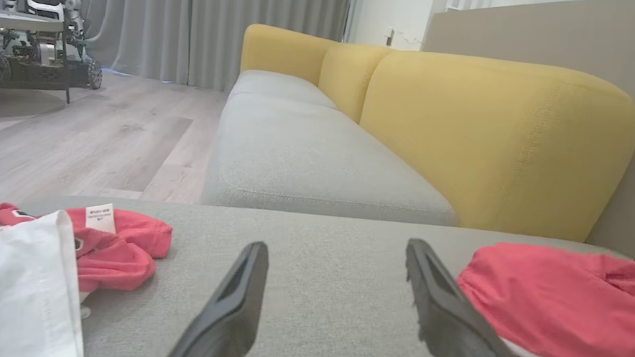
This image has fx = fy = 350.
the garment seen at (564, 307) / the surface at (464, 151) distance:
598 mm
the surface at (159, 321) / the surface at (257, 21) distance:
3460 mm
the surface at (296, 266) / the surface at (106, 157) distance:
1407 mm
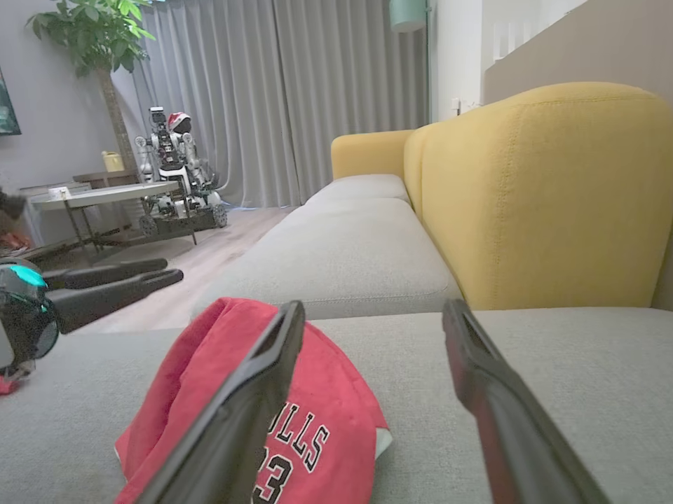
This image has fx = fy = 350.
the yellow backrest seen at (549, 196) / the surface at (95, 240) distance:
2868 mm
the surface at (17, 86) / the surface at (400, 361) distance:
3242 mm
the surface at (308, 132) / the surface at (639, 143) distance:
3327 mm
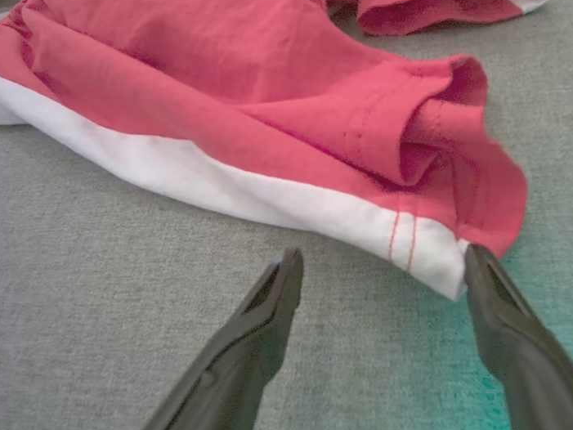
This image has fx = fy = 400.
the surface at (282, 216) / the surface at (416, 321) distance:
54 mm
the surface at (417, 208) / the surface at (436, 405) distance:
50 mm
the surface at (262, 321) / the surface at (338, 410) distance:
41 mm
